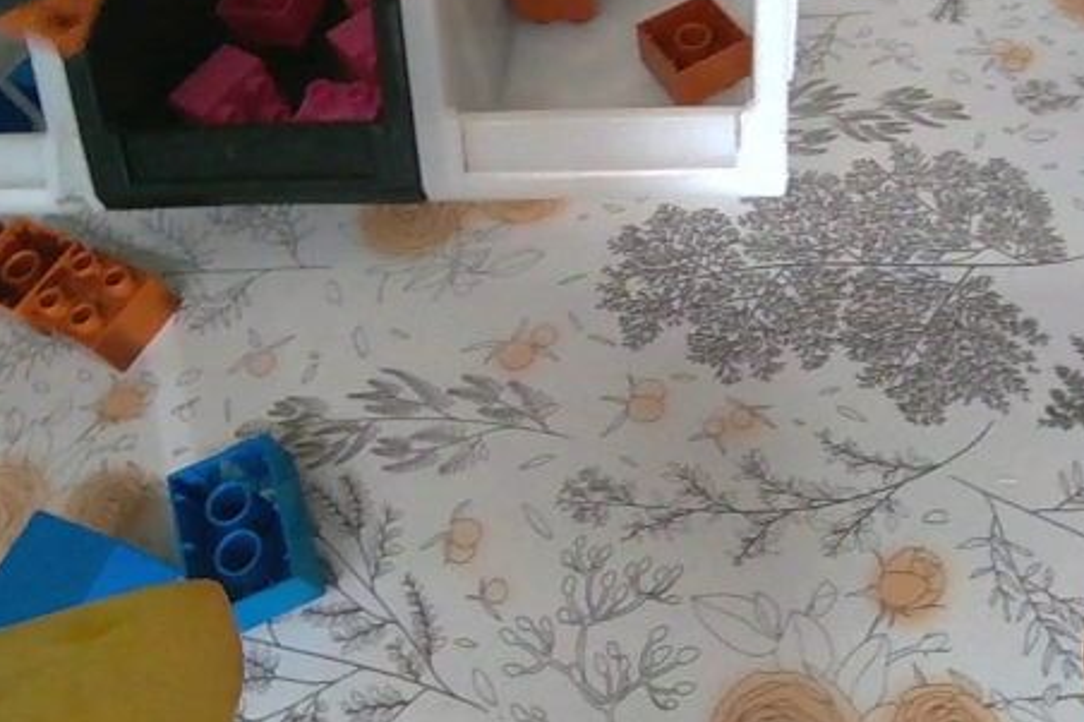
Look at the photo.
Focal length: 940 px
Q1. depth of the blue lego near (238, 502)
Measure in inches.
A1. roughly 11.0 in

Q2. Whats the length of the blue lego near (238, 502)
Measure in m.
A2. roughly 0.051 m

